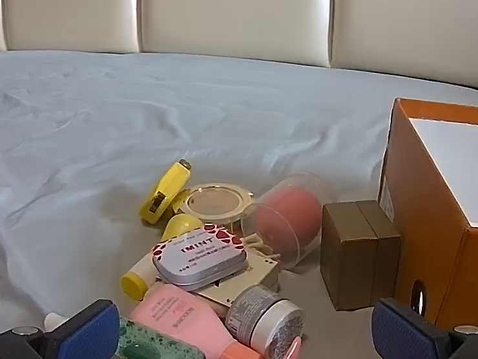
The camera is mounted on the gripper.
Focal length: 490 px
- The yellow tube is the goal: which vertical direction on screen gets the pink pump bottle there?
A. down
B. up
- B. up
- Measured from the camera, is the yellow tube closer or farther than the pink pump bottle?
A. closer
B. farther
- B. farther
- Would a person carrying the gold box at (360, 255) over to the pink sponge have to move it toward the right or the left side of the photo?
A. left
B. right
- A. left
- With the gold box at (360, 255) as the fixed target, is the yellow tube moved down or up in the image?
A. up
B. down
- B. down
